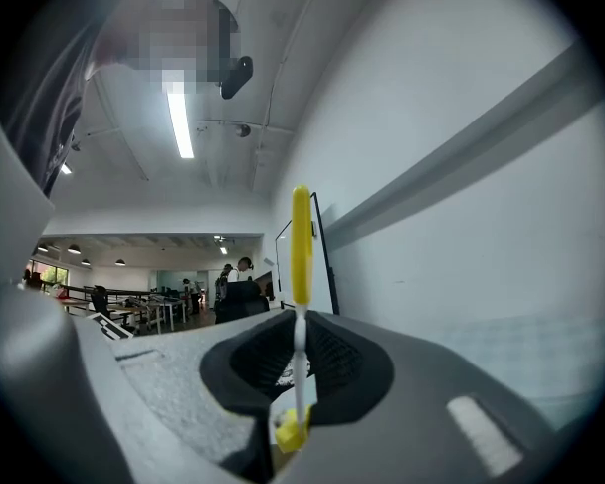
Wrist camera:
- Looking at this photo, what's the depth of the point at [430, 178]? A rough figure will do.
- The camera is 63 cm from the point at [430, 178].
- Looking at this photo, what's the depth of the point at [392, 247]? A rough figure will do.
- The camera is 88 cm from the point at [392, 247].
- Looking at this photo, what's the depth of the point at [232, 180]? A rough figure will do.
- The camera is 302 cm from the point at [232, 180].
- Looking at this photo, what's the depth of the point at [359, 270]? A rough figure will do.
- The camera is 115 cm from the point at [359, 270].
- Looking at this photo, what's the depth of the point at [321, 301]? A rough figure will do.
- The camera is 107 cm from the point at [321, 301].
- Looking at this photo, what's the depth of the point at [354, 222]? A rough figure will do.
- The camera is 120 cm from the point at [354, 222].
